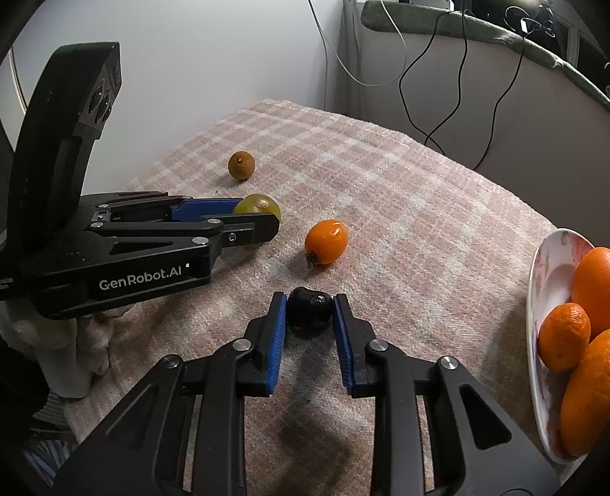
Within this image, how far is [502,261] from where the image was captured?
5.17 inches

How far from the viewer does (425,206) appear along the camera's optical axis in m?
0.17

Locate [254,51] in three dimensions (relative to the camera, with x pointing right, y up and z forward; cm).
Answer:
(-8.6, 33.0, 28.8)

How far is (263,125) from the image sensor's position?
27.4 cm

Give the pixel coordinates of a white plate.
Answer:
(536, 381)

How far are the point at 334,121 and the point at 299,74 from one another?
0.24 m

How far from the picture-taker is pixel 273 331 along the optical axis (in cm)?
8.8

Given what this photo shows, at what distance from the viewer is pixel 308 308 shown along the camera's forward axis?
0.12 m

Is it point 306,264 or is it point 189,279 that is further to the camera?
point 306,264

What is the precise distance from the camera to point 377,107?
1.565ft

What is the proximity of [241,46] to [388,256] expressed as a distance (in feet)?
1.26

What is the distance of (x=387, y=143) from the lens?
224 mm

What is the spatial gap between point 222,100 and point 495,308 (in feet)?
1.41

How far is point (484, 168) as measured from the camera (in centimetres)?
39.1

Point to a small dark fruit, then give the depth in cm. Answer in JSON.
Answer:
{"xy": [309, 311], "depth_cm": 11.5}

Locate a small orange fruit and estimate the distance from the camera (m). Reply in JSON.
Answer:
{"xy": [326, 240], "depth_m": 0.135}

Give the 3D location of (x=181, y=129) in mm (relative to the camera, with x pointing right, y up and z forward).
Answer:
(-188, 179, 290)

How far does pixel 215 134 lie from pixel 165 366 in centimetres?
30.0

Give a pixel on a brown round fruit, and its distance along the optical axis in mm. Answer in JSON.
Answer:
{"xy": [240, 164], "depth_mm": 194}

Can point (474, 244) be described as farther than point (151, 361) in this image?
Yes

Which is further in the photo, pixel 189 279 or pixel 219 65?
pixel 219 65
